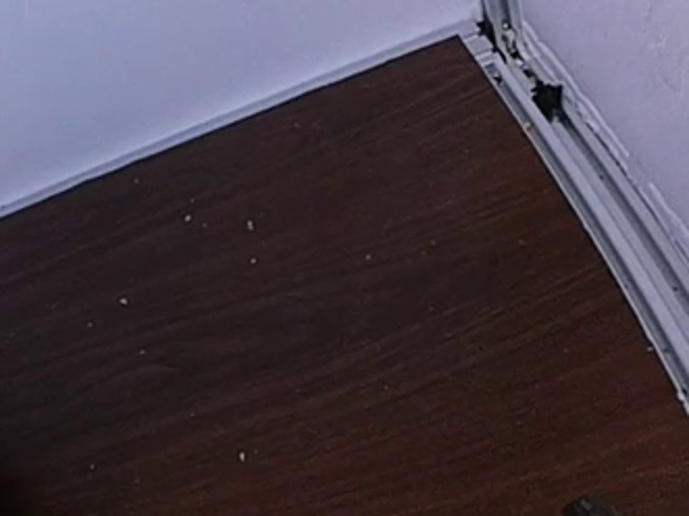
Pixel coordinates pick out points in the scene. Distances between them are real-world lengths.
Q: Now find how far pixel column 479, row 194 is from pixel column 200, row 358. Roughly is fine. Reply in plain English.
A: Measured point to point, pixel column 200, row 358 and pixel column 479, row 194 are 22 centimetres apart.
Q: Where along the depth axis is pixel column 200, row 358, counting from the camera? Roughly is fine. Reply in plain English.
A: From where the picture was taken, pixel column 200, row 358 is about 46 centimetres away.
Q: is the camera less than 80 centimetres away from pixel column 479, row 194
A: yes
